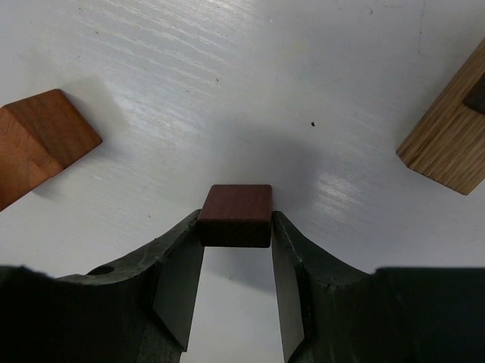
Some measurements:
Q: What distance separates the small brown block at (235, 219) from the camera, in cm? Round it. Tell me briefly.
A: Measured from the camera, the small brown block at (235, 219) is 12 centimetres away.
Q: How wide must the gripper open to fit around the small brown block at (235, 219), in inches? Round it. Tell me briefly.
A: For the small brown block at (235, 219), the width is 1 inch.
